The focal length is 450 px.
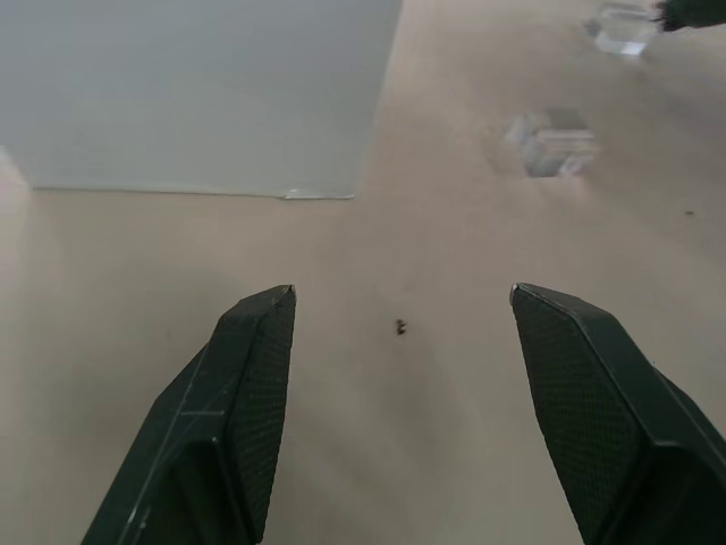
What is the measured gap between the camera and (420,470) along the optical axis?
113 mm

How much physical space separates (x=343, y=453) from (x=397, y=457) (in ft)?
0.047

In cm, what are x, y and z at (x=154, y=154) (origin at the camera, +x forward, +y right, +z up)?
(15.1, -7.0, 4.2)

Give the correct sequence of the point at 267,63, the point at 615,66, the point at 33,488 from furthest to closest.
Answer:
the point at 615,66, the point at 267,63, the point at 33,488

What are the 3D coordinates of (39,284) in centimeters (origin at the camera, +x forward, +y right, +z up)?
(13.2, -9.7, -0.3)

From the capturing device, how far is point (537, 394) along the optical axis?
0.299ft

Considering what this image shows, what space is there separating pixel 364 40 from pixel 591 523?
12.4 cm

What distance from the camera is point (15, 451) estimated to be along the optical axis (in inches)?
4.17

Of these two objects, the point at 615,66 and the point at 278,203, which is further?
the point at 615,66

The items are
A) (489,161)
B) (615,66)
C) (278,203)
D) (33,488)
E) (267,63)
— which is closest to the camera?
(33,488)

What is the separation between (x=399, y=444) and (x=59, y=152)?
145mm

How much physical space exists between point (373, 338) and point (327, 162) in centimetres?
6.8

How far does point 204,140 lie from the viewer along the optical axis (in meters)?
0.148

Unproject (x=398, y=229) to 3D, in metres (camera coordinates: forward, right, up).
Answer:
(0.170, 0.015, 0.018)

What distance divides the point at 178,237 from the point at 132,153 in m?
0.034

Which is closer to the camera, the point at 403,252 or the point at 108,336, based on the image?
the point at 108,336

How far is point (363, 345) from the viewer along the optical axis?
13.5cm

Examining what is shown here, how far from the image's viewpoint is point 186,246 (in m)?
0.146

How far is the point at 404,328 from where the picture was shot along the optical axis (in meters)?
0.142

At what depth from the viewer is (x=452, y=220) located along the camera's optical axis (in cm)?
18.0

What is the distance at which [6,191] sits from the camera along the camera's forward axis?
14.6 cm

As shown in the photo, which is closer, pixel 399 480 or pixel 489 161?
pixel 399 480

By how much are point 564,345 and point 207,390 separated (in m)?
0.058
